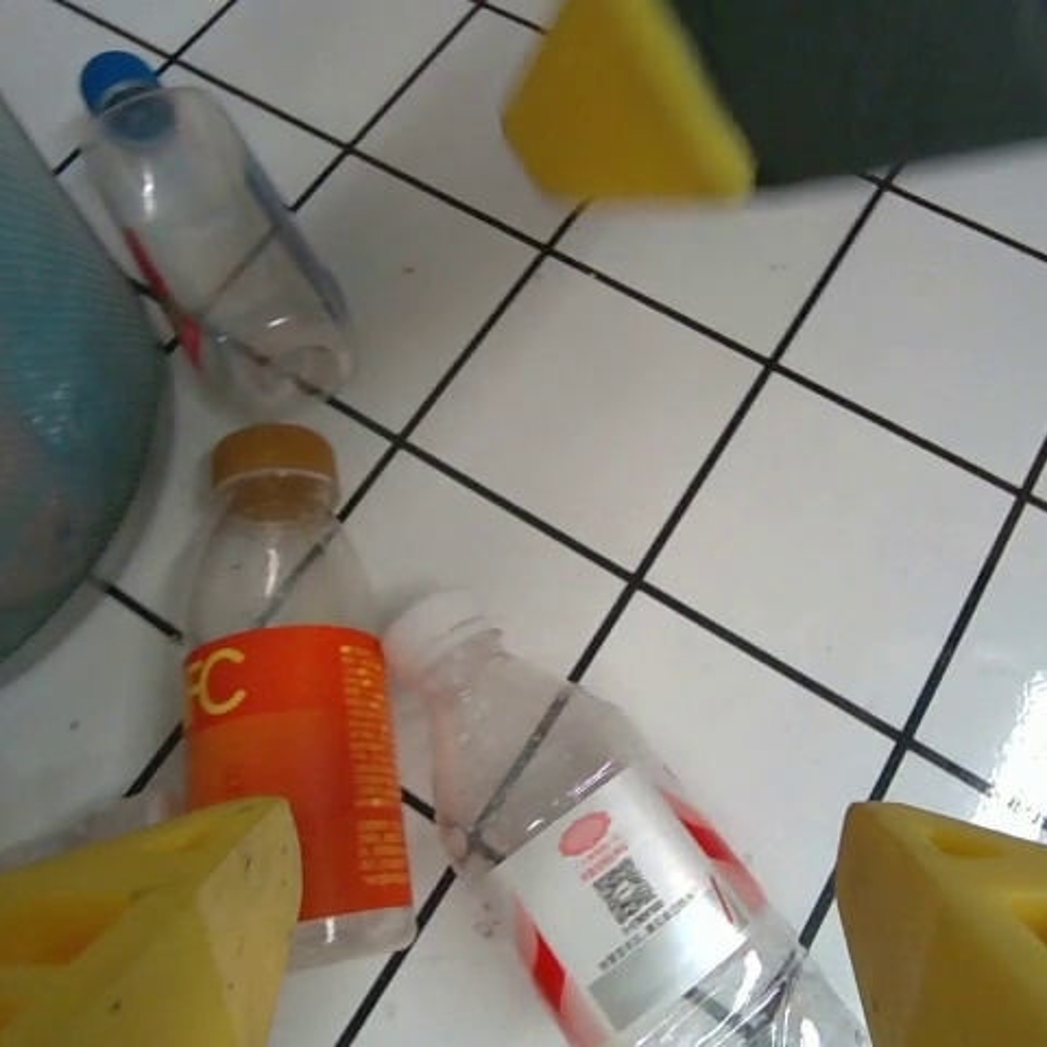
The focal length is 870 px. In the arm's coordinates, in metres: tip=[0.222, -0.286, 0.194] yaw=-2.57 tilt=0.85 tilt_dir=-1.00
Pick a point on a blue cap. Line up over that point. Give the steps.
Blue cap: pixel (114, 70)
Where the gripper would land: (566, 864)
Error right in the image ≈ -0.171 m
Error up in the image ≈ 0.281 m
Image right, in the arm's axes = (cos(yaw), sin(yaw)) = (cos(-2.57), sin(-2.57)) = (-0.841, -0.541)
Image up, in the arm's axes = (-sin(yaw), cos(yaw)) = (0.541, -0.841)
Move = error right · image right + error up · image up = -0.171 · (-0.841, -0.541) + 0.281 · (0.541, -0.841) = (0.296, -0.144) m
Target = tip + move = (0.222, -0.286) + (0.296, -0.144) = (0.518, -0.430) m
Length of the move = √(0.296² + (-0.144)²) = 0.329 m
Lined up already (within 0.02 m)? 0.329 ≥ 0.02, so no
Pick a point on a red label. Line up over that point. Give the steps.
Red label: pixel (289, 718)
Where the gripper would land: (566, 864)
Error right in the image ≈ -0.072 m
Error up in the image ≈ 0.036 m
Image right, in the arm's axes = (cos(yaw), sin(yaw)) = (cos(-2.57), sin(-2.57)) = (-0.841, -0.541)
Image up, in the arm's axes = (-sin(yaw), cos(yaw)) = (0.541, -0.841)
Move = error right · image right + error up · image up = -0.072 · (-0.841, -0.541) + 0.036 · (0.541, -0.841) = (0.080, 0.009) m
Target = tip + move = (0.222, -0.286) + (0.080, 0.009) = (0.302, -0.277) m
Length of the move = √(0.080² + 0.009²) = 0.081 m
Lined up already (within 0.02 m)? 0.081 ≥ 0.02, so no
